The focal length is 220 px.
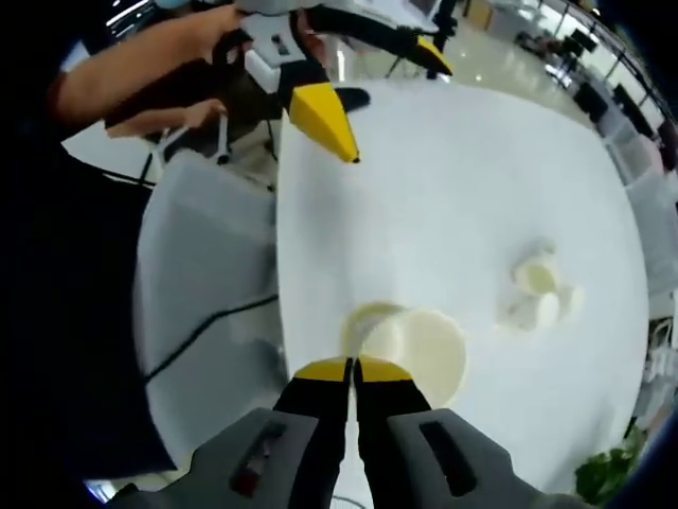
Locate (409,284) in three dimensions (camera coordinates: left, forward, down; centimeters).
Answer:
(-7.6, 28.0, 3.4)

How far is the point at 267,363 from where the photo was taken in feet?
0.924

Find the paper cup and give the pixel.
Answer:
(413,345)

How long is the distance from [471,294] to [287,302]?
248 millimetres

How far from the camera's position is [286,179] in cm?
32.6

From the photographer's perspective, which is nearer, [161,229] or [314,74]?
[314,74]

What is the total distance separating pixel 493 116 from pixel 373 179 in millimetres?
353

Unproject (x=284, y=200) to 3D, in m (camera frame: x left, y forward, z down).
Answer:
(0.098, 0.317, -0.085)

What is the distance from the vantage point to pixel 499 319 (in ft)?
0.848

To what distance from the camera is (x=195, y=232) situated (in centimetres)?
21.0

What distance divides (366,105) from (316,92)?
34.3 cm

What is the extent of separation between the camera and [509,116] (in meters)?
0.355

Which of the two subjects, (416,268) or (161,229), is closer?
(161,229)

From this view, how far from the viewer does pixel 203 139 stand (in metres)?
0.602

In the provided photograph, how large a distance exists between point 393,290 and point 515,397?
275 mm

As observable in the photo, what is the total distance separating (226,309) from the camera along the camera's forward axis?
0.793 feet

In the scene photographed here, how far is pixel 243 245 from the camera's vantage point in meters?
0.277

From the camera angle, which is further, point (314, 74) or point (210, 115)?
point (210, 115)
